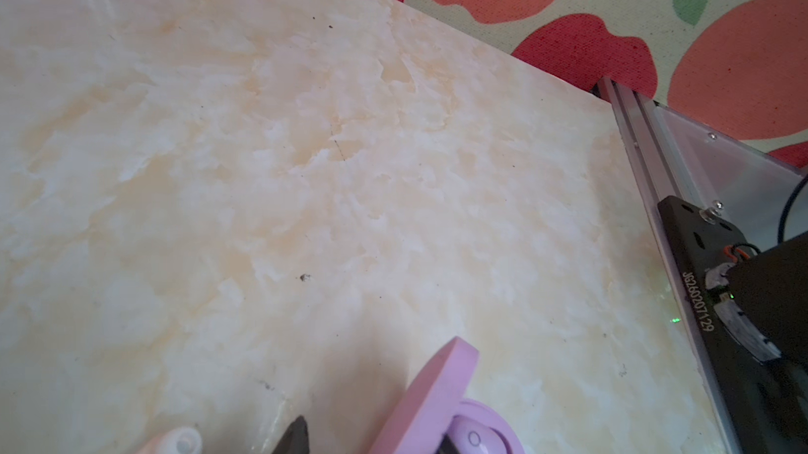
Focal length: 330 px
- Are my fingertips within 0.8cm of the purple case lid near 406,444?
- No.
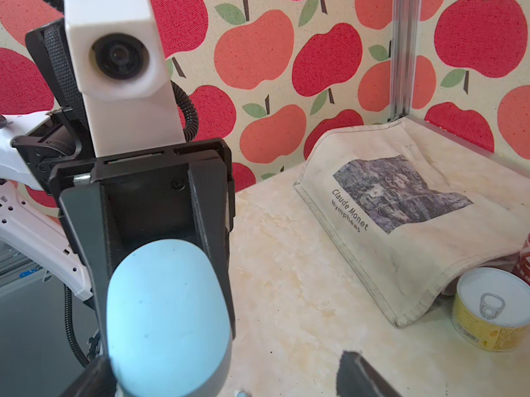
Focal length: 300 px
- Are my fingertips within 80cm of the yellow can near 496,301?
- Yes.
